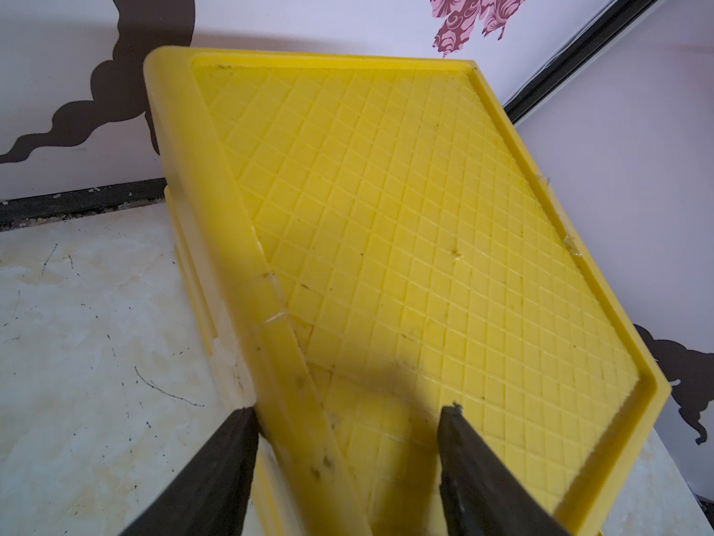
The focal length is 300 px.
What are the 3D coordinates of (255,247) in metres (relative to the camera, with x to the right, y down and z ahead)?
(-0.029, -0.006, 0.084)

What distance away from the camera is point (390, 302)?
0.341ft

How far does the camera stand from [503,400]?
11.3 cm

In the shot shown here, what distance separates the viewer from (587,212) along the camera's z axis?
0.59 metres

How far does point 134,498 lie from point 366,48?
16.92 inches

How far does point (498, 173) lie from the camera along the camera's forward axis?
0.524 ft

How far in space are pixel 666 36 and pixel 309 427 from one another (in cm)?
70.9

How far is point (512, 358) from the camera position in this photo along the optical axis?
12.2 cm

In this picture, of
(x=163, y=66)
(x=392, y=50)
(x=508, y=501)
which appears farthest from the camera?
(x=392, y=50)

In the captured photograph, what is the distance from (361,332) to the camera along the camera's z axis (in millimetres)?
96

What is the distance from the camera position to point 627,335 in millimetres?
161

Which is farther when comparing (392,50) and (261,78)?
(392,50)

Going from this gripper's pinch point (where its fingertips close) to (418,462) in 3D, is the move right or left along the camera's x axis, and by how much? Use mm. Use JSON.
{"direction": "right", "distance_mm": 23}

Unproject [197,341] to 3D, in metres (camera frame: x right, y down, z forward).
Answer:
(-0.143, 0.061, 0.262)

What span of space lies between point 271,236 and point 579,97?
27.05 inches

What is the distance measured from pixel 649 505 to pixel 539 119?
0.61 m

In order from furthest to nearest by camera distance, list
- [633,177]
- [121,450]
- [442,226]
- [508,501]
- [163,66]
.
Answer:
[633,177], [121,450], [442,226], [163,66], [508,501]

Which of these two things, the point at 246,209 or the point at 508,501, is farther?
the point at 246,209

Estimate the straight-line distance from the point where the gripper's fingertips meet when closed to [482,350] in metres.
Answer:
0.06

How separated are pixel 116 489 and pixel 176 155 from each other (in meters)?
0.25

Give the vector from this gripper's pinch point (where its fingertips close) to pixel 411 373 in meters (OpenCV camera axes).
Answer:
(0.023, -0.015, 0.002)

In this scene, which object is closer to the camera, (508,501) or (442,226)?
(508,501)

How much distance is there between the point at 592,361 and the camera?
14.5cm

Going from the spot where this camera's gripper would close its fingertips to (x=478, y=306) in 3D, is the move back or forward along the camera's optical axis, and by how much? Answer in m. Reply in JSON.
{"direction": "forward", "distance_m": 0.025}

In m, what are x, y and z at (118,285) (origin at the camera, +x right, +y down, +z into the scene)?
(-0.205, 0.014, 0.246)

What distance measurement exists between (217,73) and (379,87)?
7.3cm

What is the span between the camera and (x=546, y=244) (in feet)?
0.52
